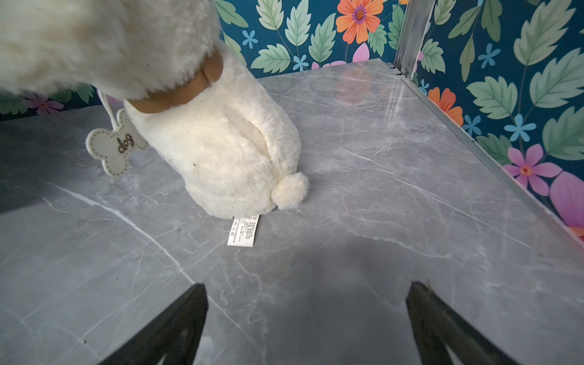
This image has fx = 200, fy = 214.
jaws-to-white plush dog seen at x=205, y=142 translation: 6.6 cm to the left, 4.5 cm up, 7.5 cm forward
